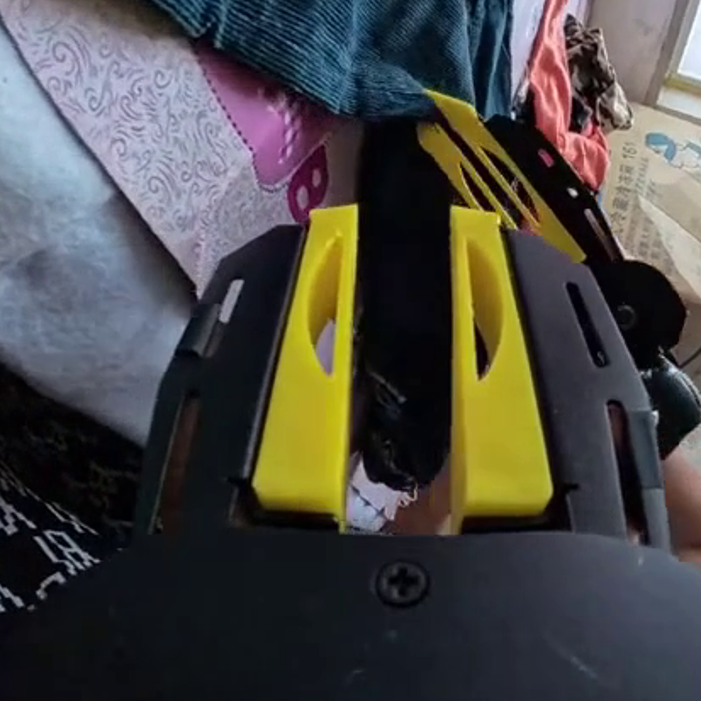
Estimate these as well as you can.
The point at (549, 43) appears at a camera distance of 0.95 m.
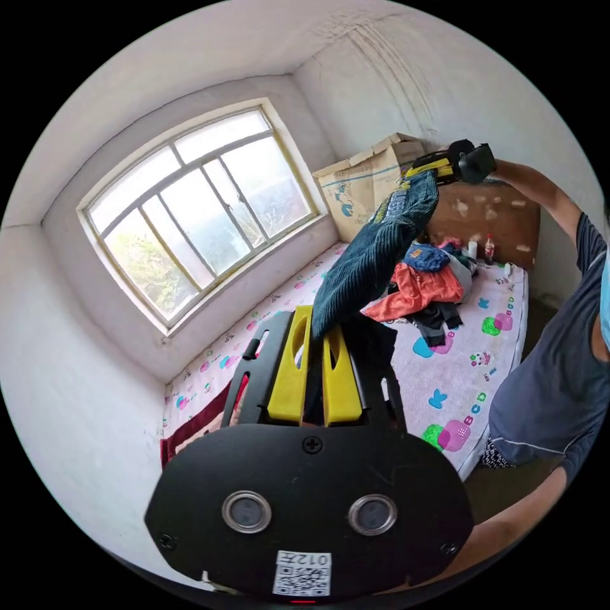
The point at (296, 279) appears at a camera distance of 2.58 m.
